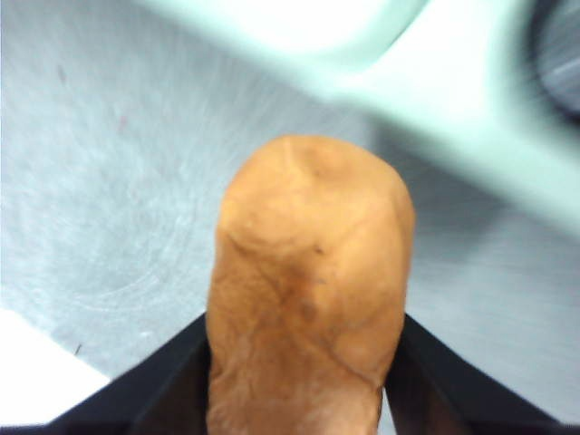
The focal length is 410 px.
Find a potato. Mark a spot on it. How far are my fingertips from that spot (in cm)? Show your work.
Where the fingertips would meet: pixel (300, 314), depth ≈ 12.3 cm
Potato: pixel (308, 280), depth ≈ 9.0 cm
Forward = object depth - fingertip depth = 9.0 - 12.3 = -3.3 cm
Right of the fingertips ≈ 0.1 cm
Down from the fingertips ≈ -1.5 cm
Distance = √(forward² + right² + down²) = √((-3.3)² + 0.1² + (-1.5)²) = 3.6 cm
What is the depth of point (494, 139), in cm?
12.5
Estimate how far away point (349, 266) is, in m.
0.088
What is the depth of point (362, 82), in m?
0.131
